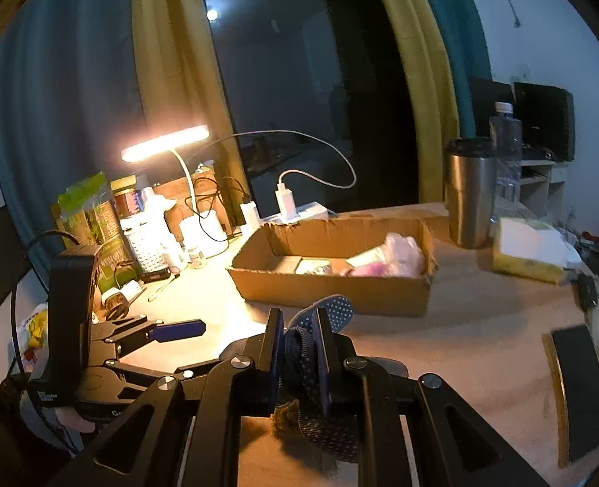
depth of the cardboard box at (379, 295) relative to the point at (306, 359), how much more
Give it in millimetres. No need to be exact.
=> Around 150 millimeters, I think.
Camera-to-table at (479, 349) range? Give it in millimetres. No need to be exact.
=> Estimated at 186 millimeters.
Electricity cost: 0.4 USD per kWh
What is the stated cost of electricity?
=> The stated cost of electricity is 0.4 USD per kWh.
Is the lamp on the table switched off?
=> No, it is lit.
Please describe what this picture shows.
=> The picture shows black gripper jaws holding a dark dotted fabric item over a wooden table, with an open cardboard box, a lit lamp, a metallic tumbler and various other items in front of a curtained window.
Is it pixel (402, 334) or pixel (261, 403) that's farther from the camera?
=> My answer is pixel (402, 334).
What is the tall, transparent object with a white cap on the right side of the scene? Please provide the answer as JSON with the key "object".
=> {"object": "plastic bottle"}
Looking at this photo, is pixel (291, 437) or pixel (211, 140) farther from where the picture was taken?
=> Pixel (211, 140) sits farther back.
